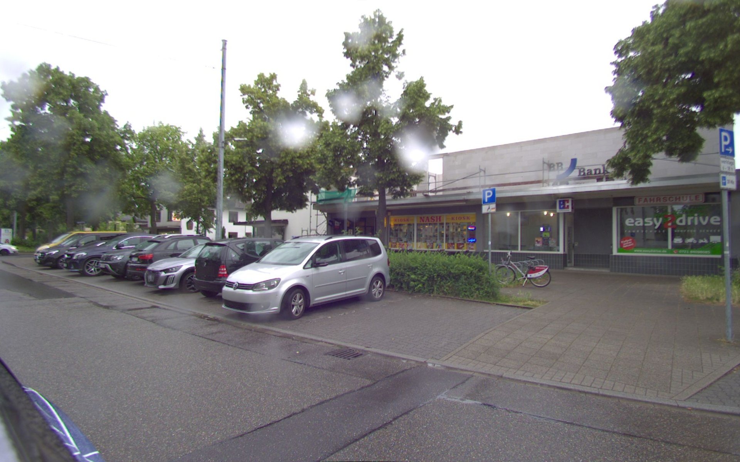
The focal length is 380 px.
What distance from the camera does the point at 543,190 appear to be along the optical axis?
17.6m

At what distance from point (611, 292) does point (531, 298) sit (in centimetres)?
325

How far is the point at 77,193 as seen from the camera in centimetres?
2626

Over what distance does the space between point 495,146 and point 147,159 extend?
29.2 m

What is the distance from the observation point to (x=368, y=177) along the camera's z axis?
20127 mm

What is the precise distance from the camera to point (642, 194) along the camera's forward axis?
16238 millimetres

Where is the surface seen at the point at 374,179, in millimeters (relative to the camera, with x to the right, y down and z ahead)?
(465, -2115, 16843)

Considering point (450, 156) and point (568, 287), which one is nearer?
point (568, 287)

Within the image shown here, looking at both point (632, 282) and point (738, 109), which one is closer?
point (738, 109)

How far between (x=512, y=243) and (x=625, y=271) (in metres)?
5.12

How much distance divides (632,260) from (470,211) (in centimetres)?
781

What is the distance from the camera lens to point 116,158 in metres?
29.3

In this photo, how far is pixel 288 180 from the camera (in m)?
24.3

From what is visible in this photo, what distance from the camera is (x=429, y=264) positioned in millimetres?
10625

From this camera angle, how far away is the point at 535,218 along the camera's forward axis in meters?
22.6

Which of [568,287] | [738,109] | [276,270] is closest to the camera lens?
[276,270]

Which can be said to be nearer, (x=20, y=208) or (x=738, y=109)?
(x=738, y=109)

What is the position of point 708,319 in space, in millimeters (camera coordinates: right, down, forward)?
(6523, 1665, 7296)

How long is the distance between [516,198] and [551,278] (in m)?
5.37

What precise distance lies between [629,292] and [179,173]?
28329 millimetres

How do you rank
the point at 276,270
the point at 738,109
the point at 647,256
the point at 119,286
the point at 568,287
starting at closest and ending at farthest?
the point at 276,270 < the point at 738,109 < the point at 568,287 < the point at 119,286 < the point at 647,256

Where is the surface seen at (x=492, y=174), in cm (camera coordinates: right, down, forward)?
(680, -285, 2031)

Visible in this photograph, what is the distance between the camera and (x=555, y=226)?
71.7ft
